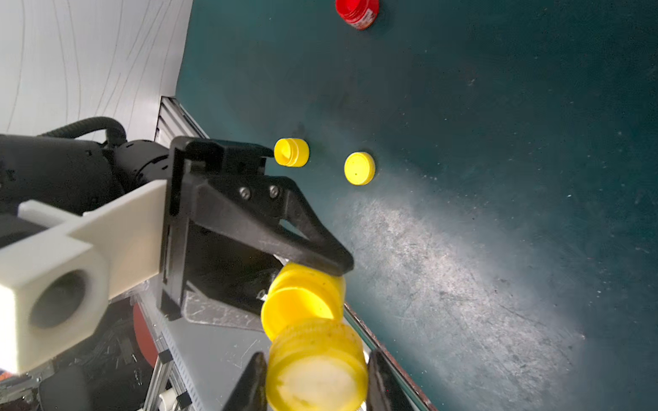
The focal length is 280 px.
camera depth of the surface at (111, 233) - 10.8 cm
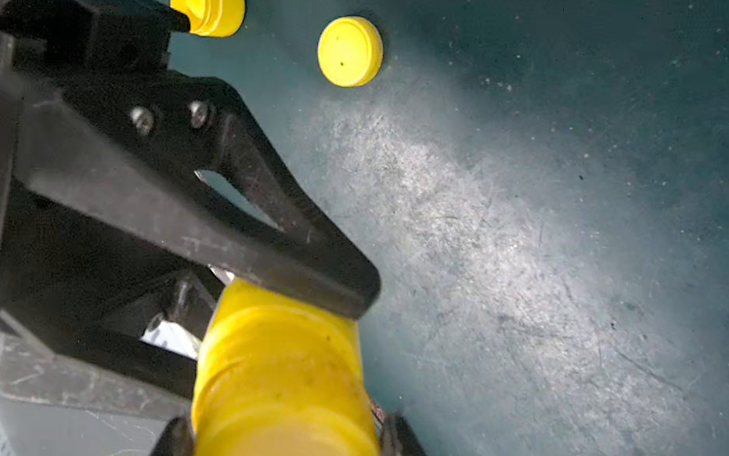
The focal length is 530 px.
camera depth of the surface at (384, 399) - 31.7 cm
